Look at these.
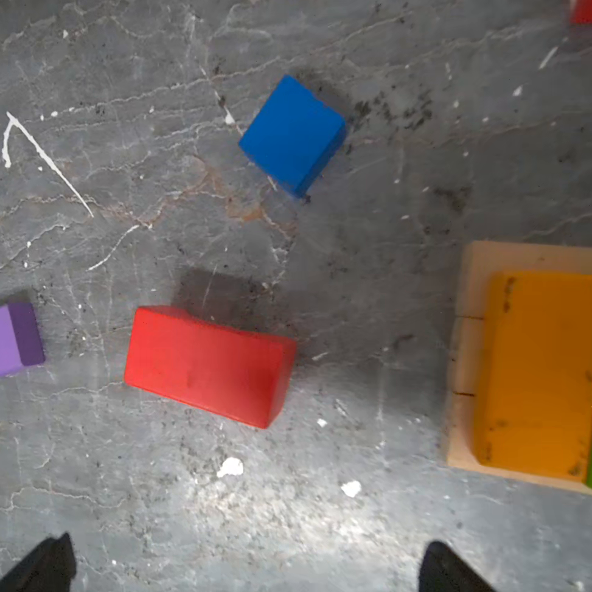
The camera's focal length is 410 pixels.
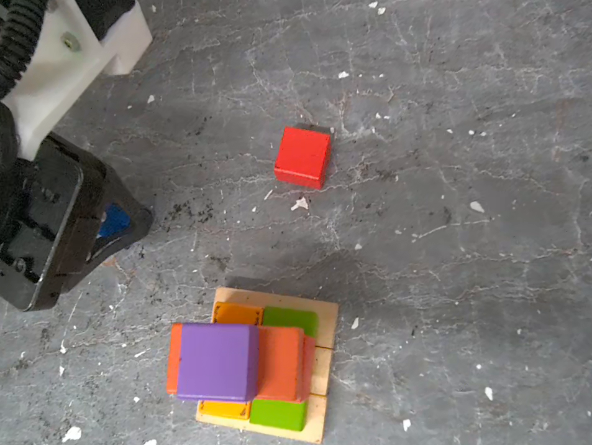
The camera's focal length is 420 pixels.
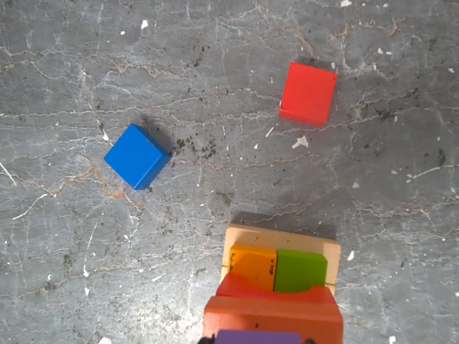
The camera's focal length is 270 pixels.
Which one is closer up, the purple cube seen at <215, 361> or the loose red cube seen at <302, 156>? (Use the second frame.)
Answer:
The purple cube sits closer.
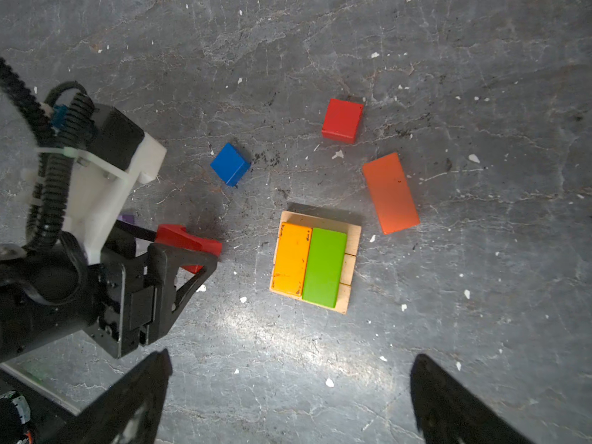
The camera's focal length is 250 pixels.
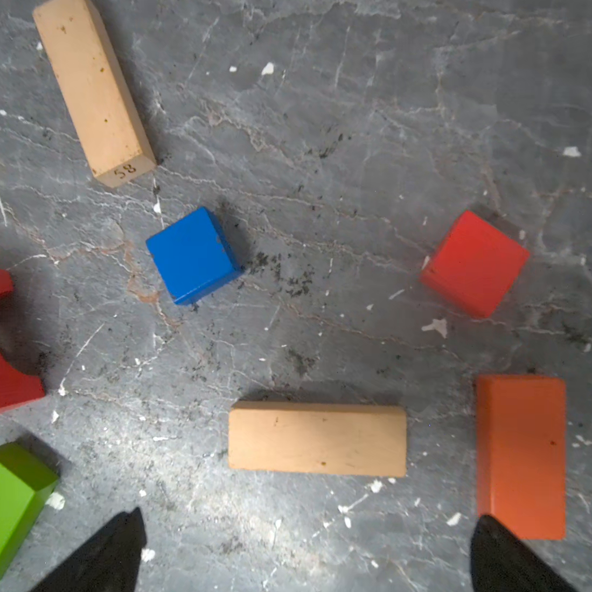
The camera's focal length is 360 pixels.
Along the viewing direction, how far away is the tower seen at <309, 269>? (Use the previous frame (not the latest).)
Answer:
It's 8.4 inches away.
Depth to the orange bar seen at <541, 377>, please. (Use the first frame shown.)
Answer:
4.8 inches.
